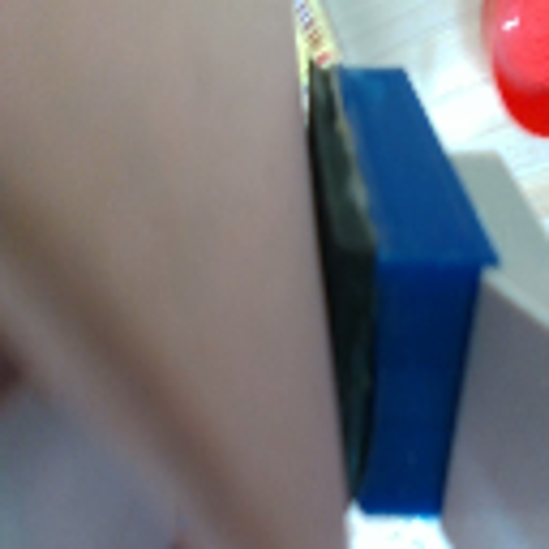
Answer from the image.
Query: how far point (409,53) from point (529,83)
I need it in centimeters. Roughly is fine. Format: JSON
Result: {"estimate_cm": 10}
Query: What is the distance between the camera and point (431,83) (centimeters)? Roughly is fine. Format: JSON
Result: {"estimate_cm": 42}
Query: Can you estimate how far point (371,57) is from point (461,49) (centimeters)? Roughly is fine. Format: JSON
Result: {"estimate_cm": 7}
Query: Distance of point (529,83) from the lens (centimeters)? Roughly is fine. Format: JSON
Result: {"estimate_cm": 43}
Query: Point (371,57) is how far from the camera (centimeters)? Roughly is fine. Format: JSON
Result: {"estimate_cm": 42}
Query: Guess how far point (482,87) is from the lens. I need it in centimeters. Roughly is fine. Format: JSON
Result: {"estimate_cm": 43}
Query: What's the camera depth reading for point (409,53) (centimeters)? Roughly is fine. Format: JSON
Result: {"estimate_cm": 42}
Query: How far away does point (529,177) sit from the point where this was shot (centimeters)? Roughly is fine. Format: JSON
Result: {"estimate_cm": 45}
